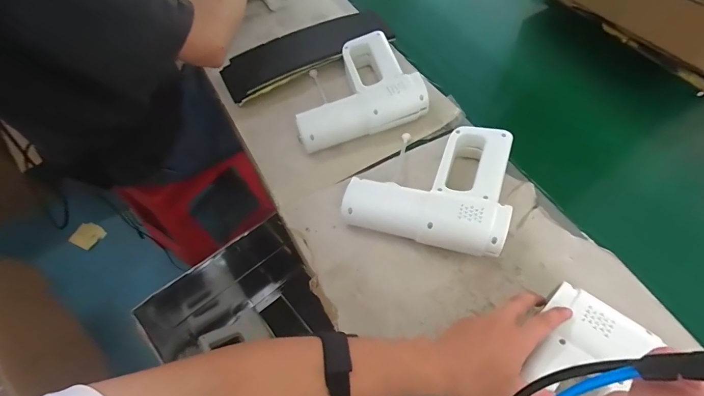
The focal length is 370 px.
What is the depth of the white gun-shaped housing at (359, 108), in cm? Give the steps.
Opposite edges: (295, 118), (420, 75)
Real span ≈ 22.4 cm
Span in pixels = √((420 − 295)² + (118 − 75)²) = 132 px
Depth = focal length × real span ÷ span in pixels = 370 × 22.4 ÷ 132 = 62.8 cm
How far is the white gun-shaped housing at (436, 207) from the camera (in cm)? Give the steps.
Opposite edges: (340, 206), (512, 207)
Real span ≈ 24.1 cm
Span in pixels = √((512 − 340)² + (207 − 206)²) = 172 px
Depth = focal length × real span ÷ span in pixels = 370 × 24.1 ÷ 172 = 51.8 cm
